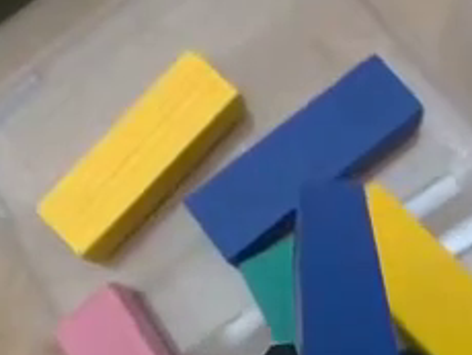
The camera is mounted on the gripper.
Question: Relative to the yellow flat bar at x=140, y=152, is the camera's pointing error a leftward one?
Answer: no

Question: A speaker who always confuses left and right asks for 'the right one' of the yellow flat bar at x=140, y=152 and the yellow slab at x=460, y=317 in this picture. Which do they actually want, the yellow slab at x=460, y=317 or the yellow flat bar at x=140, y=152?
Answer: the yellow flat bar

